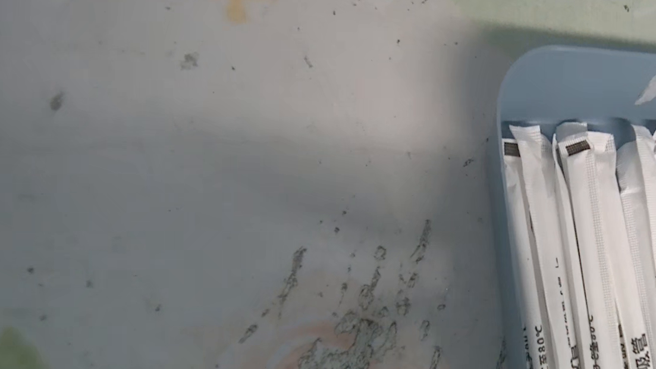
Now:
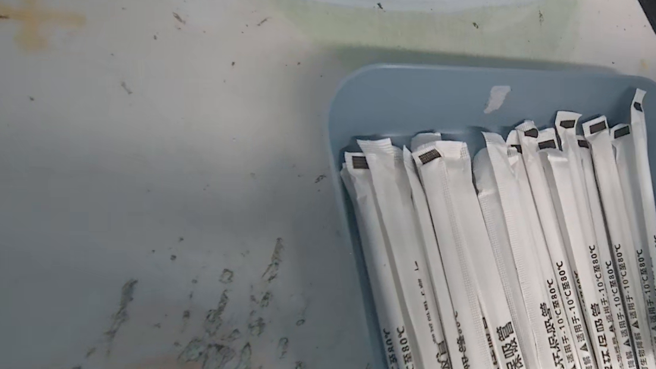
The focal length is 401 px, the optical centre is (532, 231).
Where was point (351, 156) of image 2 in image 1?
[504, 142]
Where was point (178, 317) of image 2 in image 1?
[337, 288]
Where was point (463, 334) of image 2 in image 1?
[597, 341]
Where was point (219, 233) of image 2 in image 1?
[377, 209]
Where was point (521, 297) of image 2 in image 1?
out of view
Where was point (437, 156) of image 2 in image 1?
[586, 147]
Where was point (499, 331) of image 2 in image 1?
[634, 342]
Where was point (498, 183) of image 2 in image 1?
[645, 181]
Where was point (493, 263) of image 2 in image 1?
[632, 269]
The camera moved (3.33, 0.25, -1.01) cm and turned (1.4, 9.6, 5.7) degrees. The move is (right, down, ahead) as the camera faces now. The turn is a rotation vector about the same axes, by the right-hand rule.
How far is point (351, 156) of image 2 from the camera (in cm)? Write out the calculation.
In image 1: (504, 142)
Lens distortion: small
Without the rotation = (504, 142) rotated by (-1.4, -9.6, -5.7) degrees = (427, 157)
Disparity in x = 427 - 351 = 76 px
Pixels from centre = 427 - 532 = -105 px
Depth = (focal length * move right - pixels from centre * move ahead) / disparity = (401 * 3.33 - (-105) * (-1.01)) / 76 = (1335.33 - 106.05) / 76 = 1229.28 / 76 = 16.2 cm
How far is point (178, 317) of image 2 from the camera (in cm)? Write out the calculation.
In image 1: (337, 288)
Lens distortion: small, but non-square pixels can throw off triangulation
Depth by eye ≈ 14.0 cm
